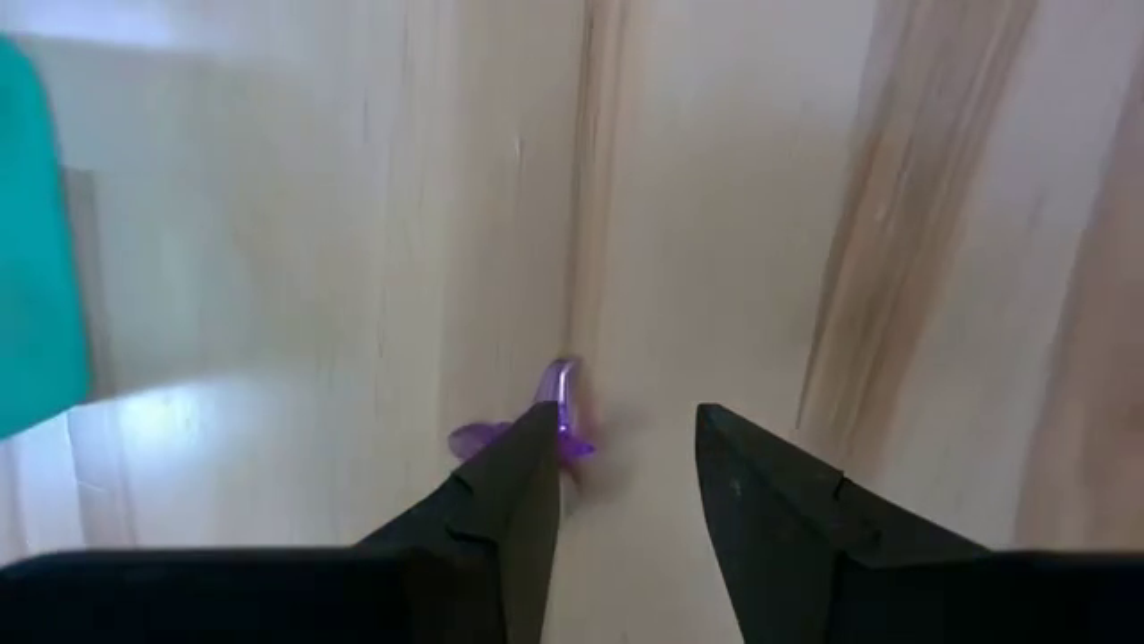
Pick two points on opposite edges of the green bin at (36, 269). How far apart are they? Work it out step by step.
True span: about 9.2 cm
Edges: (46, 97), (46, 419)
Span in the image = 419 - 97 = 322 px
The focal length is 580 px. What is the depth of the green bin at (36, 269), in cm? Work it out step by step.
Distance from the camera = focal length * true span / span in the image = 580 * 9.2 / 322 = 16.6 cm
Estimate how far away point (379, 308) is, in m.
0.149
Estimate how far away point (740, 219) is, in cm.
12.3
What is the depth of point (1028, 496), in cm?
12.1
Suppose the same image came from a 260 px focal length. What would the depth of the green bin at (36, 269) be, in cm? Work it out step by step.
Distance from the camera = focal length * true span / span in the image = 260 * 9.2 / 322 = 7.4 cm
